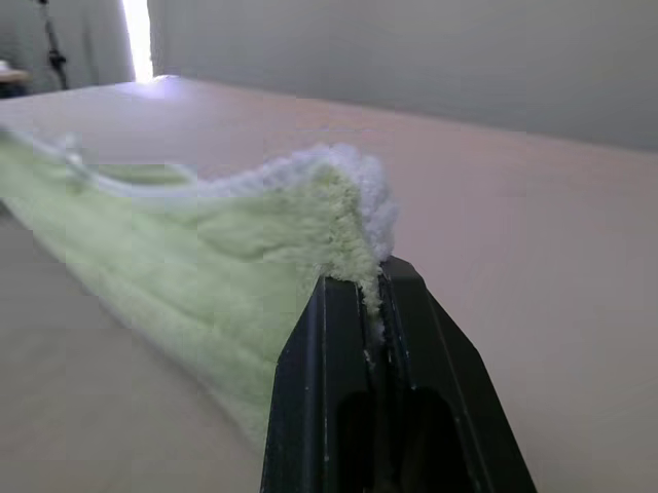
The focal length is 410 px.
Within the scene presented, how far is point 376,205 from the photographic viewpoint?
0.087m

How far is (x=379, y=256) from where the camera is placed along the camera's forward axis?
0.082 meters

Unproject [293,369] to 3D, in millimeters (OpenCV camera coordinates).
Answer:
(-5, 19, 64)

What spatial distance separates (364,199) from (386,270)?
0.053 feet

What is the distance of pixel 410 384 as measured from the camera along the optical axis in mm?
60

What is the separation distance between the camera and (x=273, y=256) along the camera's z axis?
10.5 centimetres

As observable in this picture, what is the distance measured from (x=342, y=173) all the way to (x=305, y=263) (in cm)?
2.6

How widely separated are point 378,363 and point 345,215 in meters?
0.031

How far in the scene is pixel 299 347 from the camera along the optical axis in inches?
2.61

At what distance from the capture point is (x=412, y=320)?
6.8 cm

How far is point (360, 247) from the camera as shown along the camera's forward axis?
0.269ft

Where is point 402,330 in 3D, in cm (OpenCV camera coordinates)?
(1.3, 1.4, 6.7)

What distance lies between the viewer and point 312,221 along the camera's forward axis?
95 millimetres

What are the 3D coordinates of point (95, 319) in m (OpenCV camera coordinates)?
(-0.117, 0.037, 0.206)

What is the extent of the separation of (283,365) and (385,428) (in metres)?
0.020

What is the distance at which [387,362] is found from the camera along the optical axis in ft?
0.227
